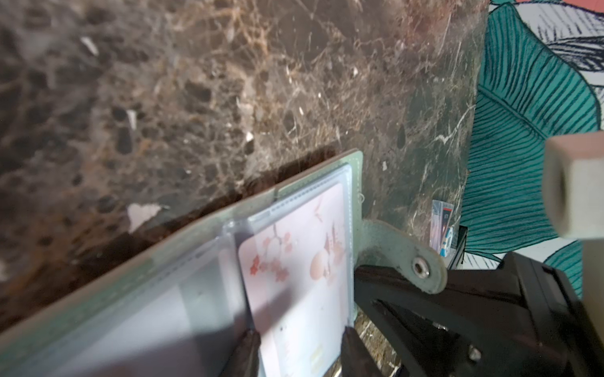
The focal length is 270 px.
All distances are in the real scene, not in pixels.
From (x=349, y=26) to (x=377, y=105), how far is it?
4.7 cm

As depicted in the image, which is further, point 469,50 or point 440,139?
point 469,50

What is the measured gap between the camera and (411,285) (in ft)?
0.449

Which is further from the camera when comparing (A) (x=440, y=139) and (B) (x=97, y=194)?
(A) (x=440, y=139)

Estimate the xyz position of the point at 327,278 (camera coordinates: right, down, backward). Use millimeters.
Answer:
(11, 38, -124)

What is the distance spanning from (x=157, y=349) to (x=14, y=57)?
0.066 meters

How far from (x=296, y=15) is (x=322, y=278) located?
99 millimetres

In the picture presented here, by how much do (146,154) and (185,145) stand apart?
0.010m

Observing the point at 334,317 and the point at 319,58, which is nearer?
the point at 319,58

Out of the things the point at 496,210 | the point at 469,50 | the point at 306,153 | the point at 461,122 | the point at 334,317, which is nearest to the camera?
the point at 306,153

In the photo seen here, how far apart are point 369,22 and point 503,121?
1.452 feet

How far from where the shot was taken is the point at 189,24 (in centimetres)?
6.9

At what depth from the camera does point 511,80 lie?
0.437 metres

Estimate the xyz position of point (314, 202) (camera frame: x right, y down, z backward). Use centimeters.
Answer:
(0.5, 0.5, -10.8)

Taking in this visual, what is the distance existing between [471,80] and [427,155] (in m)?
0.175

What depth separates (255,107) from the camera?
8.9 cm

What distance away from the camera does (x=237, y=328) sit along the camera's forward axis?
0.287 ft

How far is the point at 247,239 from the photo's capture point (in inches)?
3.36

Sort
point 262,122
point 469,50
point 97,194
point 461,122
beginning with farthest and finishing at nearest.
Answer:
1. point 461,122
2. point 469,50
3. point 262,122
4. point 97,194

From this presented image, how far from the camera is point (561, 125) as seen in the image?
41.3 cm

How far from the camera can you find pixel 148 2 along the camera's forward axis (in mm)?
61

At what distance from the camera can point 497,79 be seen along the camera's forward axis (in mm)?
448

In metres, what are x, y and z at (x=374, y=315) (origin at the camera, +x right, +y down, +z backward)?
(0.041, 0.068, -0.154)
